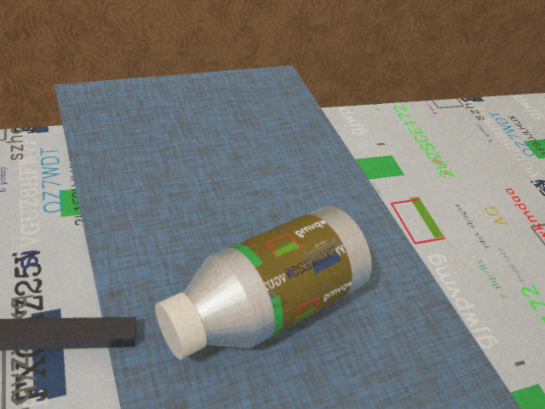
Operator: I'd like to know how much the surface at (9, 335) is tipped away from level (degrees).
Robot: 0 deg
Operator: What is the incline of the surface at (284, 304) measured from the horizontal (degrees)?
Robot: 56 deg
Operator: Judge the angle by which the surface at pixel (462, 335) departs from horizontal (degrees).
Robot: 0 deg
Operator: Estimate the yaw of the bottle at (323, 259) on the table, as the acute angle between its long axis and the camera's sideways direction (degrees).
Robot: 34 deg
